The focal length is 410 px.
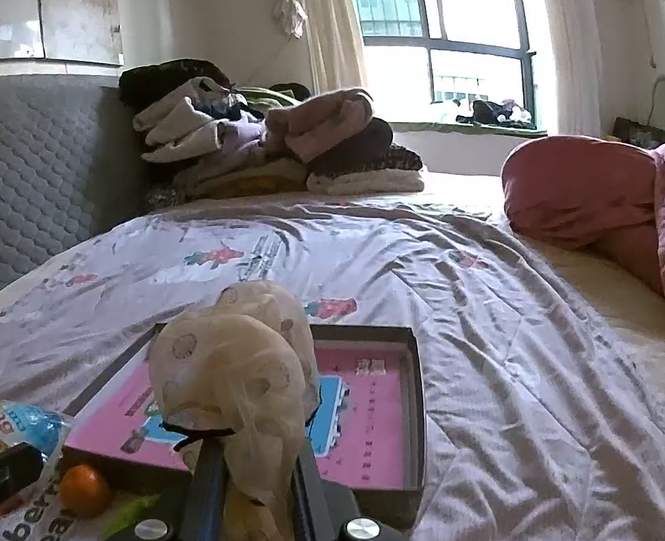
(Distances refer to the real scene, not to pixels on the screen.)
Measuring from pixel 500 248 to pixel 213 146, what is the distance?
101.0 centimetres

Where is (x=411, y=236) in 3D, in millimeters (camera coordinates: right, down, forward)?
(155, -69, 796)

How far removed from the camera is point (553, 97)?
8.229 feet

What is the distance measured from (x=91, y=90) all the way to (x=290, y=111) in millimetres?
733

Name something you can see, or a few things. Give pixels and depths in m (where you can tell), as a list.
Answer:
- pink quilt (664, 211)
- egg (8, 432): 0.129 m
- cream patterned cloth bag (236, 372): 0.104 m

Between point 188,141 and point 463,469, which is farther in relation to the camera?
point 188,141

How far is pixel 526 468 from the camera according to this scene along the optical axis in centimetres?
26.4

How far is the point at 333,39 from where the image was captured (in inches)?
95.84

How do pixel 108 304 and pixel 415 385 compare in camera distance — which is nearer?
pixel 415 385

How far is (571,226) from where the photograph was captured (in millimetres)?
758

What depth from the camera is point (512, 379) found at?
0.375 meters

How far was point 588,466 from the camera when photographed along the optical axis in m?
0.258

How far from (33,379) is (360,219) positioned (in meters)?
0.723

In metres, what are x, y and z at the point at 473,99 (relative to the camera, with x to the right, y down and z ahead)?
(1.194, -1.433, 3.069)

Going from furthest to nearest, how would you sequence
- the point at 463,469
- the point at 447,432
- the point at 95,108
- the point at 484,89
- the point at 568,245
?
the point at 484,89, the point at 95,108, the point at 568,245, the point at 447,432, the point at 463,469

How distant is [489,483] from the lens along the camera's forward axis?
10.08 inches

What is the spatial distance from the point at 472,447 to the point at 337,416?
0.391 feet

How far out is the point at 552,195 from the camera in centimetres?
79.5
